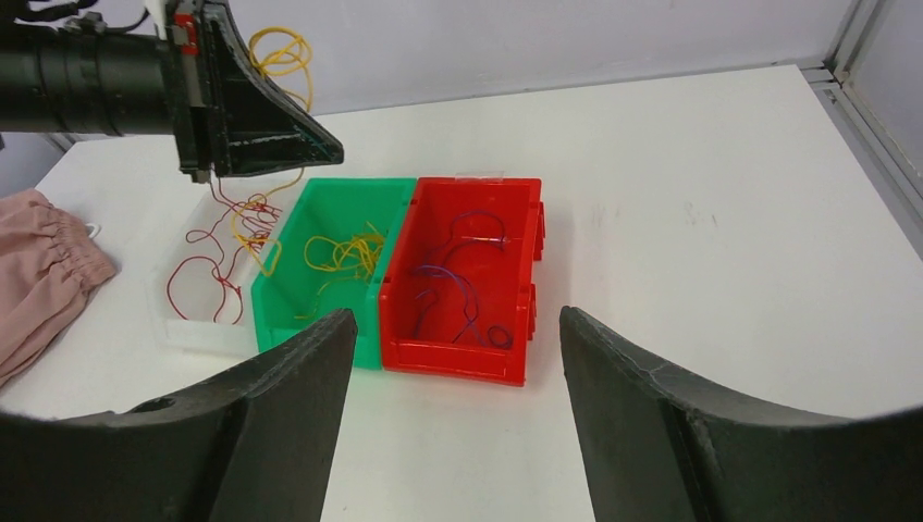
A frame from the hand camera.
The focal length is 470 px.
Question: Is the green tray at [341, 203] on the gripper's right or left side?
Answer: left

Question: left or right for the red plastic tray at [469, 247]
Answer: right

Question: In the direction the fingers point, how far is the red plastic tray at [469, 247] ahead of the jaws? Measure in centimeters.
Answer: 24.3 centimetres

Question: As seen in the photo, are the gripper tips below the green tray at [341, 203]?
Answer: yes

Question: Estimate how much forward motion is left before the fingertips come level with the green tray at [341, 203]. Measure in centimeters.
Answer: 27.4 centimetres

